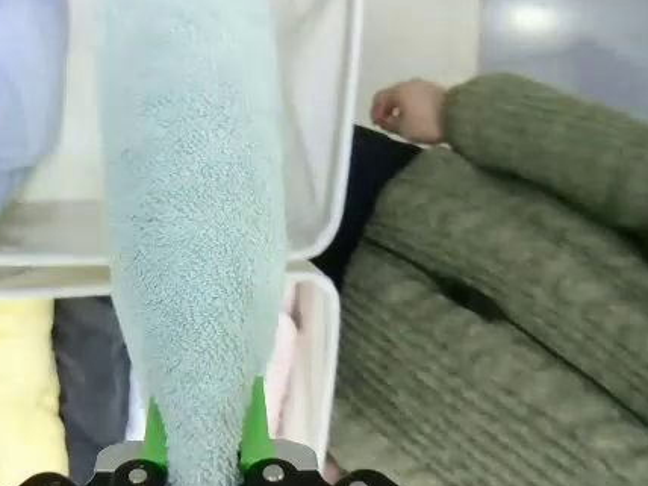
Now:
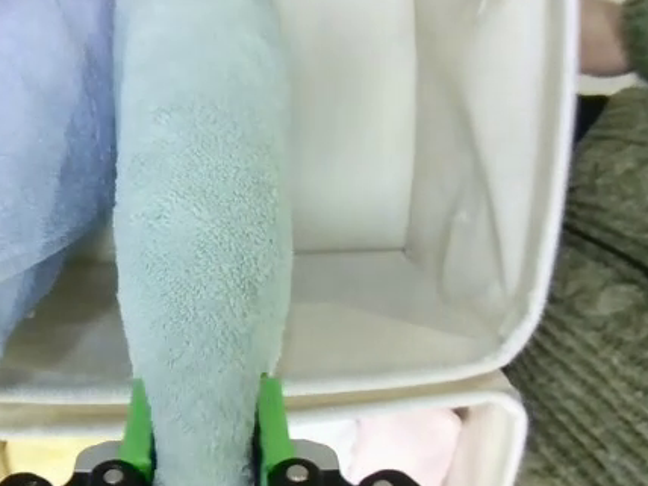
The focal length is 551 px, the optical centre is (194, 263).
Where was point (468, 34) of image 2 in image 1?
[295, 50]
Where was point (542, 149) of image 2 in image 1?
[338, 118]
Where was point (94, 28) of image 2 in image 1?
[53, 28]
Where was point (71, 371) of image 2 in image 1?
[28, 249]
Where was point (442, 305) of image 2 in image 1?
hidden
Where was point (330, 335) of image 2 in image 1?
hidden
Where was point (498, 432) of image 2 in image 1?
[320, 315]
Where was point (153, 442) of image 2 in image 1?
on the gripper
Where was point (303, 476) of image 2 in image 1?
on the gripper
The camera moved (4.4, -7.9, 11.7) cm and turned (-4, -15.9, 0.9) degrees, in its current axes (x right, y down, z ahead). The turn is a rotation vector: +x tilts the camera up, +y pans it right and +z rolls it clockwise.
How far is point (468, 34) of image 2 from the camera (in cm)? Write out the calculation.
Match in image 1: (295, 50)
Lens distortion: too large to triangulate
Depth by eye ≈ 23.1 cm
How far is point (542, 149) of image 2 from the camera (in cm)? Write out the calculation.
Match in image 1: (338, 118)
Lens distortion: too large to triangulate
Depth by eye ≈ 20.2 cm
